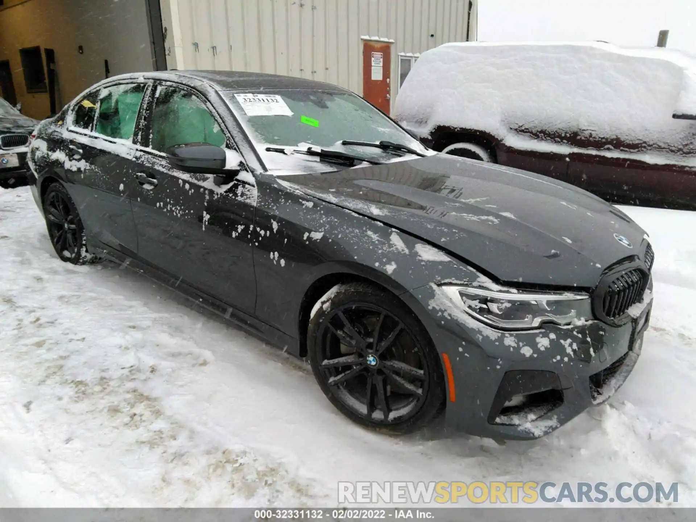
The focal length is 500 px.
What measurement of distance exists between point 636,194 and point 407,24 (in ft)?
24.6

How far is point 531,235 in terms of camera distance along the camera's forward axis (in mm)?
2188

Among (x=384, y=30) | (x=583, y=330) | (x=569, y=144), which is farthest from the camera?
(x=384, y=30)

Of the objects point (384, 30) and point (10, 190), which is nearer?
point (10, 190)

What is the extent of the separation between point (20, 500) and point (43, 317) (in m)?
1.74

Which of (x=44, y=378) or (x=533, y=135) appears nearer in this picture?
(x=44, y=378)

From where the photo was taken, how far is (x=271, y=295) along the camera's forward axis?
2.62 meters

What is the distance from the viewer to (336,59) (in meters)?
9.79

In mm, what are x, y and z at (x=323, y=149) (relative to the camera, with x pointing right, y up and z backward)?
(-140, 652, -2914)

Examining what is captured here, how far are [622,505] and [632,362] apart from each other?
2.21 ft

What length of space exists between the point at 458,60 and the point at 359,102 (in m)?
3.28

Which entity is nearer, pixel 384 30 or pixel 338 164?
pixel 338 164

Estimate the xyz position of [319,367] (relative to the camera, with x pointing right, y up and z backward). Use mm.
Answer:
(-138, -522, -2461)

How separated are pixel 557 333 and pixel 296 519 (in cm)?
127

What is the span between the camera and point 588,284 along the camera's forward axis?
2049mm

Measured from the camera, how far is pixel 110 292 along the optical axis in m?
3.88

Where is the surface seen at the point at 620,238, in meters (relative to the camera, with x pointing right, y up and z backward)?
(1.31, 0.11, -2.40)

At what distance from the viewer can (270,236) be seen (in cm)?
254

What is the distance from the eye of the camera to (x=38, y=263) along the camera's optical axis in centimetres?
443

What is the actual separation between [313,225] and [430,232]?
0.58 meters

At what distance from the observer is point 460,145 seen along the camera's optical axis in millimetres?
6082

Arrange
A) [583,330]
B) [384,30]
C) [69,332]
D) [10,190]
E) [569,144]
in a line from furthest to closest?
[384,30], [10,190], [569,144], [69,332], [583,330]

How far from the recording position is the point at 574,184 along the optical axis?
554 centimetres
